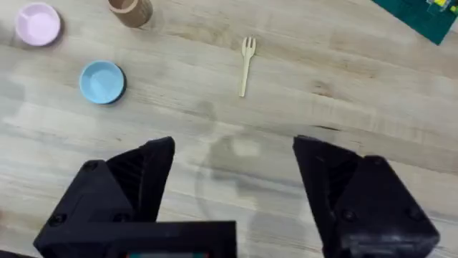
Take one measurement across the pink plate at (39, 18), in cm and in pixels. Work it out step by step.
Real size ≈ 7.9 cm
Edge pixels: (16, 24), (60, 24)
Size in pixels = 60 - 16 = 44 px
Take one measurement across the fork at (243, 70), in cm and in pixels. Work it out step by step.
Real size ≈ 11.3 cm
Edge pixels: (239, 95), (251, 36)
Size in pixels = sqrt((251 - 239)^2 + (95 - 36)^2) = 60 px
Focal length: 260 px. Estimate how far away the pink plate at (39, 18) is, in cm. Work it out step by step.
Depth = focal length * real size / size in pixels = 260 * 7.9 / 44 = 46.7 cm
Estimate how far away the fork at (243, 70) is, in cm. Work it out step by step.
Depth = focal length * real size / size in pixels = 260 * 11.3 / 60 = 49.0 cm
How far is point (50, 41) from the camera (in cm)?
47.2
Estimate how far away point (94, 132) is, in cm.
48.0
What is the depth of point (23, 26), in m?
0.475
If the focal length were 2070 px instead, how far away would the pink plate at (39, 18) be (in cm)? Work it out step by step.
Depth = focal length * real size / size in pixels = 2070 * 7.9 / 44 = 371.7 cm
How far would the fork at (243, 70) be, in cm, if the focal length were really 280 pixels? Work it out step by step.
Depth = focal length * real size / size in pixels = 280 * 11.3 / 60 = 52.7 cm
